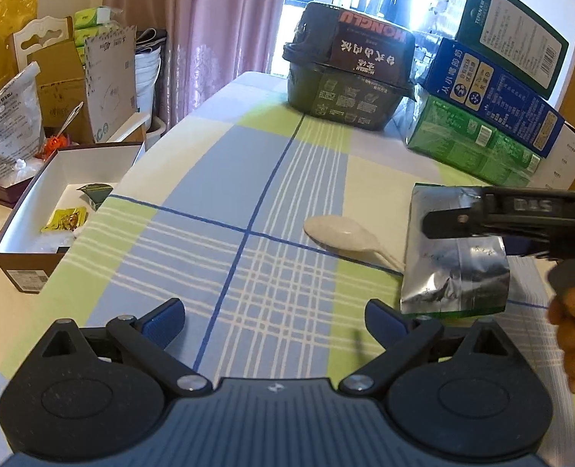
Query: What's nearer the camera in this picture, pixel (427, 99) or pixel (201, 15)?
Result: pixel (427, 99)
Query: Work out how far pixel (229, 277) is from pixel (141, 112). No need to be exact.
Result: 1179 millimetres
Query: Let me know the depth of pixel (141, 112). No need to be exact.
Result: 1037 millimetres
